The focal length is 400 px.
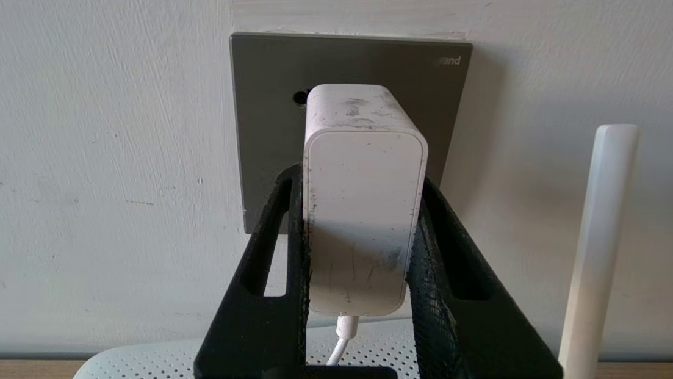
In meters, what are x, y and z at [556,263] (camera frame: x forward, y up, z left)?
(0.220, -0.041, -0.121)

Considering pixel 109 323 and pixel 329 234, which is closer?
pixel 329 234

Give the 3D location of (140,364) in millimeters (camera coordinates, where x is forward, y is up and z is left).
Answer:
(199, -92, 103)

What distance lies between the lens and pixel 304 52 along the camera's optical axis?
147 mm

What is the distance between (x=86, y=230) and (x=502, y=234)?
0.21 m

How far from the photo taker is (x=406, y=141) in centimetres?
9.2

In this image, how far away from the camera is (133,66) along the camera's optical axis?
153mm

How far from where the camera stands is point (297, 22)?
15.1 cm

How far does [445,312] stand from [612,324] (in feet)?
0.79

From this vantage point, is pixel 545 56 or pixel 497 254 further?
pixel 497 254

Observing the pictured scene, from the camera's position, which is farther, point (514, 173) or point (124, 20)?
point (514, 173)

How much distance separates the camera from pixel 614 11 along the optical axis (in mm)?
162

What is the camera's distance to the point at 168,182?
17.9 centimetres

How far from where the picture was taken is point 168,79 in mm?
156

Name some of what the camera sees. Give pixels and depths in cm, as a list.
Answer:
- white adapter (363,197): 9.8 cm
- router (130,376): 19.3 cm
- wall socket (270,92): 15.3 cm

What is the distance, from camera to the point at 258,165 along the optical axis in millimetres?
168

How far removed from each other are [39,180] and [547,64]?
0.23 meters

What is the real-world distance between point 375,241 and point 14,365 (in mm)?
250
